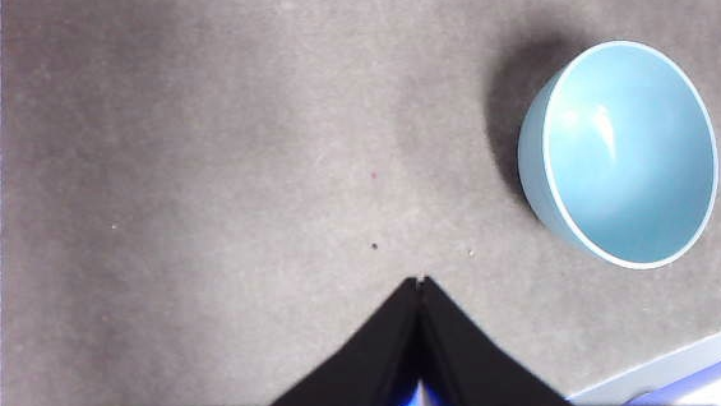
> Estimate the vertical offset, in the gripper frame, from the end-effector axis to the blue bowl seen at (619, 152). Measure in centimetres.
Move 4.1 cm down.
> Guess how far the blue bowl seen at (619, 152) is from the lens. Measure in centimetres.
Depth: 36.6 cm.
